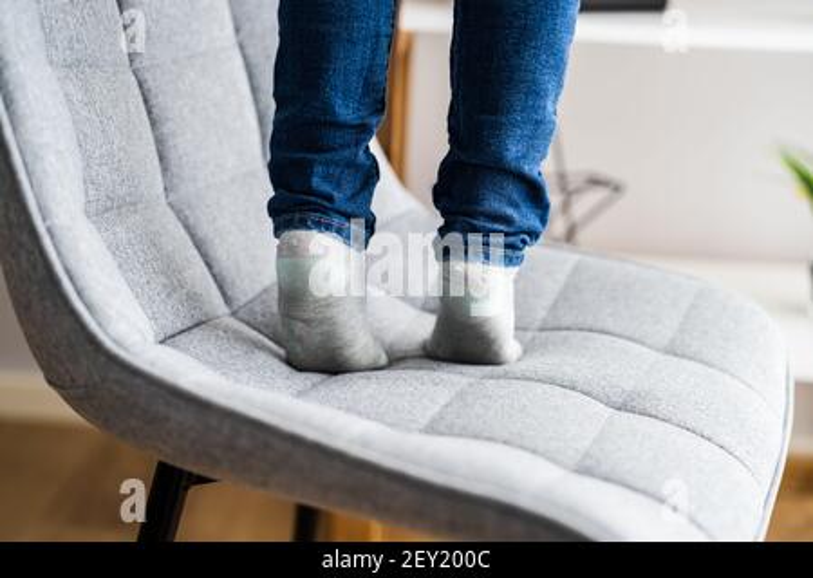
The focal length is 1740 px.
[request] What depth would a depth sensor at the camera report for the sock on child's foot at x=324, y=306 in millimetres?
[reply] 1173
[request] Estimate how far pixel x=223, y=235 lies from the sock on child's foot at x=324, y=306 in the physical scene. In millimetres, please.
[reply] 153
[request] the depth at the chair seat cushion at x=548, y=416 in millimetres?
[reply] 1128
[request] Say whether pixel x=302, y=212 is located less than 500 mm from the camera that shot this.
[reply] no
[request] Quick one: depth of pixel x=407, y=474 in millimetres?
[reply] 1020
